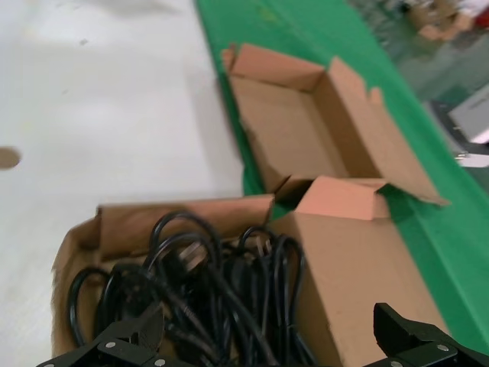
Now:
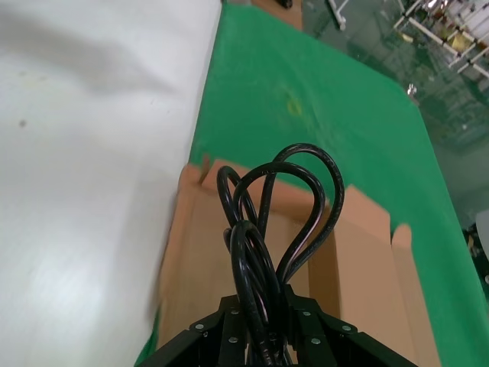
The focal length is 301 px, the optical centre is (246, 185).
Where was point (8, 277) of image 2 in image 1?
[135, 140]
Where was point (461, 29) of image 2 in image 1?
out of view
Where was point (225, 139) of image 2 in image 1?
[230, 41]
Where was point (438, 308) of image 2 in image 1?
[411, 138]
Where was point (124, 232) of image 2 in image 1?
[194, 108]
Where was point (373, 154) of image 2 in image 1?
[335, 44]
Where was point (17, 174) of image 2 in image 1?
[100, 77]
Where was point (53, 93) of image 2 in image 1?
[89, 18]
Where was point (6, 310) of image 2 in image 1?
[146, 158]
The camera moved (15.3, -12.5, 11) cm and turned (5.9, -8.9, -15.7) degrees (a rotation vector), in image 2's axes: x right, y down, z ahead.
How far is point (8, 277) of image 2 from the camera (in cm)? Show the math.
Match in image 1: (135, 140)
Lens distortion: small
Without the rotation = (135, 140) rotated by (-5.9, 8.9, 15.7) degrees = (197, 152)
Parallax in x = 197 − 8 = 189 px
Pixels from centre = 197 − 246 = -49 px
Depth = (focal length × move right − pixels from centre × move ahead) ÷ parallax = (301 × 15.3 − (-49) × 11) ÷ 189 = (4605.3 − (-539)) ÷ 189 = 5144.3 ÷ 189 = 27.2 cm
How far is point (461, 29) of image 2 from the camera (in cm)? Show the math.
Match in image 1: out of view, so can't triangulate
Estimated depth ≈ 353.8 cm
